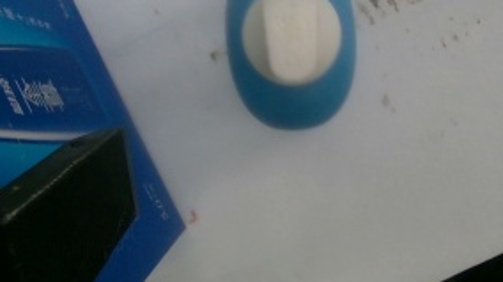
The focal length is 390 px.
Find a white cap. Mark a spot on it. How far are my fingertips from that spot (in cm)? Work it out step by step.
Where the fingertips would meet: pixel (316, 153), depth ≈ 11.4 cm
White cap: pixel (291, 36), depth ≈ 11.7 cm
Forward = object depth - fingertip depth = 11.7 - 11.4 = 0.3 cm
Right of the fingertips ≈ -0.7 cm
Down from the fingertips ≈ -3.5 cm
Total distance = sqrt(forward^2 + right^2 + down^2) = sqrt(0.3^2 + (-0.7)^2 + (-3.5)^2) = 3.6 cm
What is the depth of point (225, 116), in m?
0.32
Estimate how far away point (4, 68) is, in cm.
19.1
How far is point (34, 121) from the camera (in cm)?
19.7
